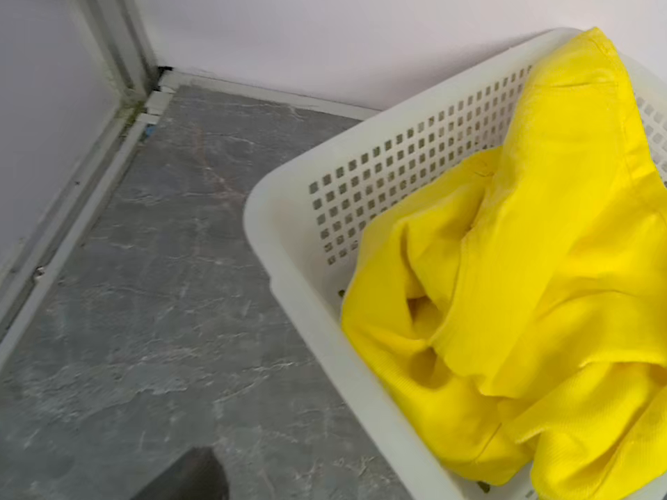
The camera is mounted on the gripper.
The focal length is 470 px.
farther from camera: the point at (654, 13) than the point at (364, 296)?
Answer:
yep
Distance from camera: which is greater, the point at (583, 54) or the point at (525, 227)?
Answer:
the point at (583, 54)
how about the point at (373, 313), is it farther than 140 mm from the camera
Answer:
yep
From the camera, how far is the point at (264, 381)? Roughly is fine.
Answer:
352 mm
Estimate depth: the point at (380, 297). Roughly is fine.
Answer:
268 mm
